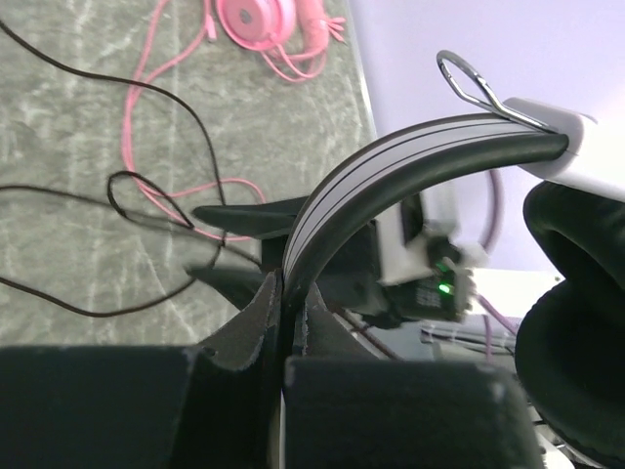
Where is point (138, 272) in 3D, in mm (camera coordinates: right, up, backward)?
(-192, -39, -422)

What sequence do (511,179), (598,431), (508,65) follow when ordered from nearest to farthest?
(598,431) → (508,65) → (511,179)

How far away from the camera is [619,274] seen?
0.117m

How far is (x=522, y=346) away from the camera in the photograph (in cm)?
18.4

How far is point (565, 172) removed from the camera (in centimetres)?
9.6

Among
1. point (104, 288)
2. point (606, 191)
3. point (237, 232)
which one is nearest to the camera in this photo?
point (606, 191)

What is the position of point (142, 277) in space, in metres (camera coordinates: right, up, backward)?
(-0.189, -0.045, -0.426)

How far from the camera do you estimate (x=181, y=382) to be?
0.111 feet

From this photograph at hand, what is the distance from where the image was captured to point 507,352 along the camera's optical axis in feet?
2.760

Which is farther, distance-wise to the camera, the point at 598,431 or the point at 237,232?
the point at 237,232

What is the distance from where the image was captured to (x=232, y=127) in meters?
0.525

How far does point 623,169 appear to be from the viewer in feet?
0.316

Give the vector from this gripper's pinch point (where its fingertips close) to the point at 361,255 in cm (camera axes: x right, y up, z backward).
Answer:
(4.1, 0.5, -11.4)

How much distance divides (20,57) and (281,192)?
34.4 centimetres

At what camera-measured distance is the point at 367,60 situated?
81.5cm

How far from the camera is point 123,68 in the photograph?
16.38 inches

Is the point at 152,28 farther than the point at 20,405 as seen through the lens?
Yes

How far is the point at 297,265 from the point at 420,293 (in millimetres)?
210

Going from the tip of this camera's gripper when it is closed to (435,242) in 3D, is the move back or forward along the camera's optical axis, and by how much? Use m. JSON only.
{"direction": "forward", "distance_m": 0.097}

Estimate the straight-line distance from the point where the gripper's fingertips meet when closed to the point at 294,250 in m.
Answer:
0.034

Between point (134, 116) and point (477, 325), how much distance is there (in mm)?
804

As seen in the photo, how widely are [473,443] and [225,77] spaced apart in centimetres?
55.6

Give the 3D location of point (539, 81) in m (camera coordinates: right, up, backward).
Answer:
(0.389, 0.264, -0.643)

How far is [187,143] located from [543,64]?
0.591m

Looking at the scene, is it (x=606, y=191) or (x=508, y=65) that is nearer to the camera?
(x=606, y=191)

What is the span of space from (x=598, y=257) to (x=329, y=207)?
0.291ft

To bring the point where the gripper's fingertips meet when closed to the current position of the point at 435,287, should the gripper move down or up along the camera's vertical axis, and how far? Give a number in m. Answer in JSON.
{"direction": "down", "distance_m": 0.021}
